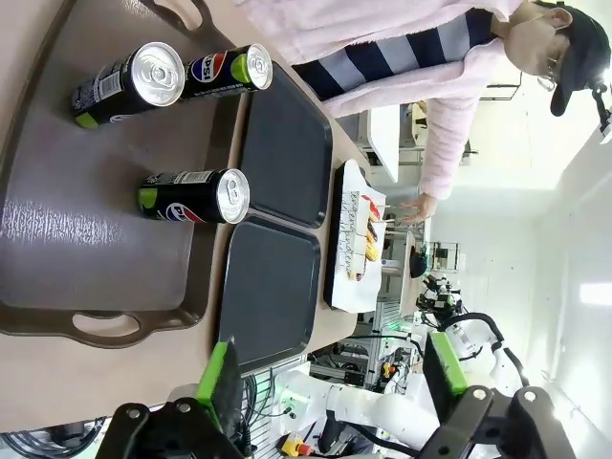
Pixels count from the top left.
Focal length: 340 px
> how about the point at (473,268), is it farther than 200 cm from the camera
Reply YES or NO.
YES.
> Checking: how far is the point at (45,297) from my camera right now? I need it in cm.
About 24.6 cm.
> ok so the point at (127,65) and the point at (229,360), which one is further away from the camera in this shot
The point at (127,65).
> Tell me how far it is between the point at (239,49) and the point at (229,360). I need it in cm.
About 31.8 cm.
